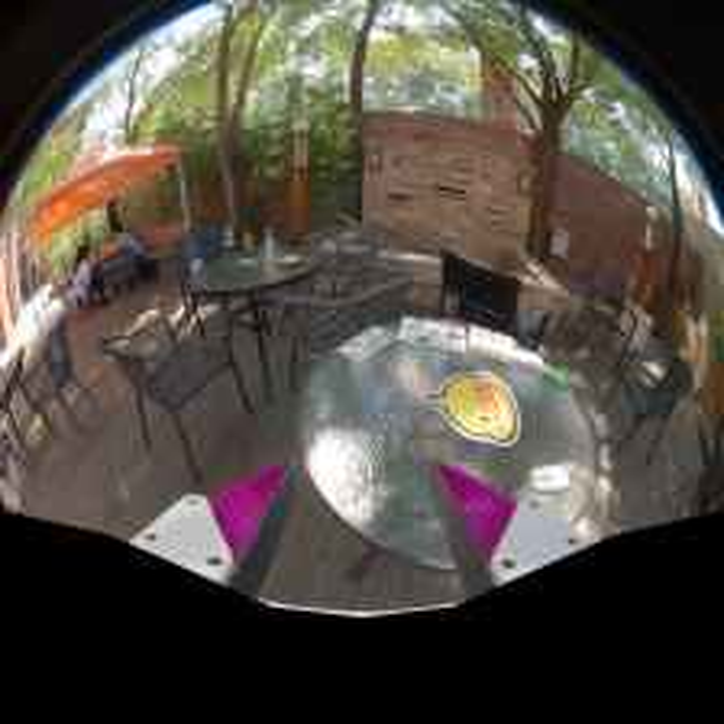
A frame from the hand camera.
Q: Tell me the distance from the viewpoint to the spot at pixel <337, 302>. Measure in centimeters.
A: The camera is 107.0 centimeters from the spot at pixel <337, 302>.
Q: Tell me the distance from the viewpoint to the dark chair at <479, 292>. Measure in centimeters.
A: The camera is 126.9 centimeters from the dark chair at <479, 292>.
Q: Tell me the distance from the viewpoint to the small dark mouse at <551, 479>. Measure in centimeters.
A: The camera is 43.2 centimeters from the small dark mouse at <551, 479>.
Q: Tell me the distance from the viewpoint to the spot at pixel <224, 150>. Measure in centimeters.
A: The camera is 289.7 centimeters from the spot at pixel <224, 150>.
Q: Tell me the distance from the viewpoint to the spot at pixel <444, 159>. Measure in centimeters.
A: The camera is 319.6 centimeters from the spot at pixel <444, 159>.
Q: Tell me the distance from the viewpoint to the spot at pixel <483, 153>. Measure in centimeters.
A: The camera is 295.3 centimeters from the spot at pixel <483, 153>.
